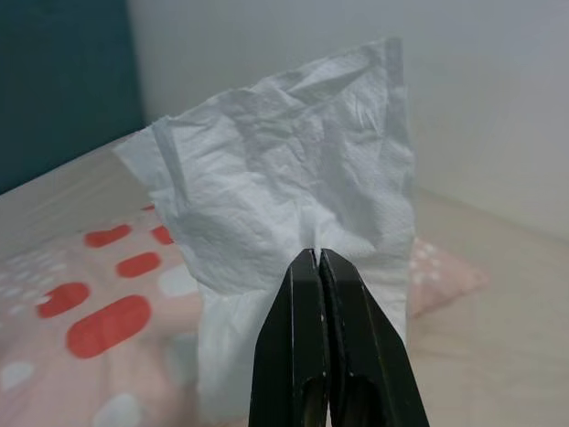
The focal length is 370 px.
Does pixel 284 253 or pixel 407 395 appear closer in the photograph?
pixel 407 395

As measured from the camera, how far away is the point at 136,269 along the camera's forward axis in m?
0.418

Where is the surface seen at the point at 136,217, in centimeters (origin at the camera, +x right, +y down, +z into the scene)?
(-20.8, 0.5, 53.0)

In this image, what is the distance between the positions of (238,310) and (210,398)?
0.029 metres

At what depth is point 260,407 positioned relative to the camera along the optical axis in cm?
6.2

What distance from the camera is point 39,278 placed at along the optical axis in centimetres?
42.2

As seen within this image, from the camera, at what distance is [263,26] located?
841mm

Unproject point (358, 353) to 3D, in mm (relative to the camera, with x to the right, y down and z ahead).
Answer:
(14, 26, 71)

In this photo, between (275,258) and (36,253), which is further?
(36,253)

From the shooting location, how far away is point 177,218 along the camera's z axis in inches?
5.17

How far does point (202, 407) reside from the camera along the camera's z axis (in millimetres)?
122

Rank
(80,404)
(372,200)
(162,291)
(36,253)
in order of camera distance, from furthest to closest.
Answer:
(36,253), (162,291), (80,404), (372,200)

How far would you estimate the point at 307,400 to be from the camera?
6.5cm

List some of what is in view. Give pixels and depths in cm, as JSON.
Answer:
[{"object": "crumpled white tissue", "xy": [286, 201], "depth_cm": 13.2}]

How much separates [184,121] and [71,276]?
371 millimetres

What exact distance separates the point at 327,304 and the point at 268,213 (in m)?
0.051

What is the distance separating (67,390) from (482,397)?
18.40 inches

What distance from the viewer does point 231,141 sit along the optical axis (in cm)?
12.8
